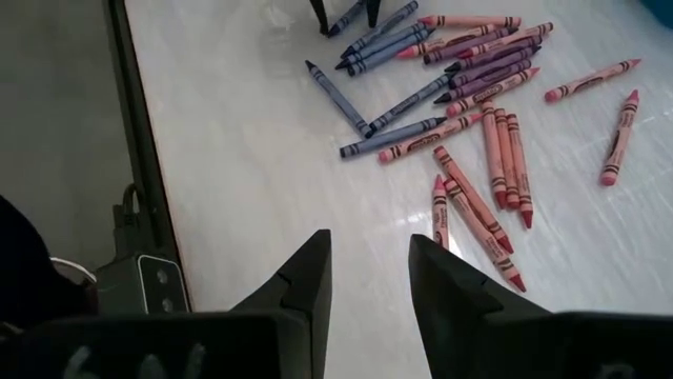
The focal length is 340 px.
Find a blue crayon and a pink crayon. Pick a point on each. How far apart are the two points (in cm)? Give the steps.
Blue crayon: at (338, 98), depth ~ 28.2 cm
Pink crayon: at (498, 257), depth ~ 21.8 cm
Difference across the image ~ 15.8 cm
Depth difference = 28.2 - 21.8 = 6.4 cm
Total distance = sqrt(difference across the image**2 + depth difference**2) = sqrt(15.8**2 + 6.4**2) = 17.0 cm
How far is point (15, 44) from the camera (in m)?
1.445
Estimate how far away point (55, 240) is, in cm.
110.0
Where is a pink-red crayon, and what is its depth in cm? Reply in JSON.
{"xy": [627, 115], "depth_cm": 27.5}
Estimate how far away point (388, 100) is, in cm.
28.9
